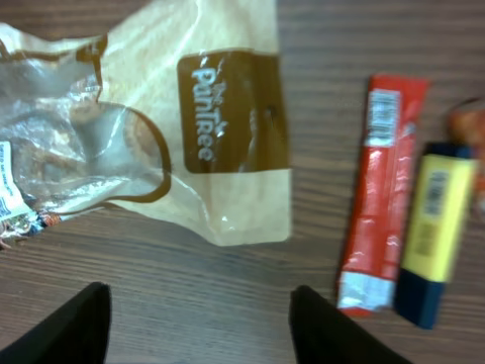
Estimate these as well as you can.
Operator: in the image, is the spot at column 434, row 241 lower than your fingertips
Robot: No.
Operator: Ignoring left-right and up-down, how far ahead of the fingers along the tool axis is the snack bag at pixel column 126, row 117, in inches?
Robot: 4.8 inches.
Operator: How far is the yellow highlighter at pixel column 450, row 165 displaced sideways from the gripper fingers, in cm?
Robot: 14.1 centimetres to the right.
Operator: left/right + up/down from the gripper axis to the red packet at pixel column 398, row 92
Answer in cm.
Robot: 11.5 centimetres to the right and 3.9 centimetres up.
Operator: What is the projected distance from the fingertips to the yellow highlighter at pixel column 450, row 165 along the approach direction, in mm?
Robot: 102 millimetres.
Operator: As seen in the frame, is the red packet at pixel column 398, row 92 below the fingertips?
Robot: No.
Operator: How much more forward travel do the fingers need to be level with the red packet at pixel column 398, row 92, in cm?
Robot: 12.7 centimetres.
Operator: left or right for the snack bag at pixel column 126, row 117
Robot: Left.
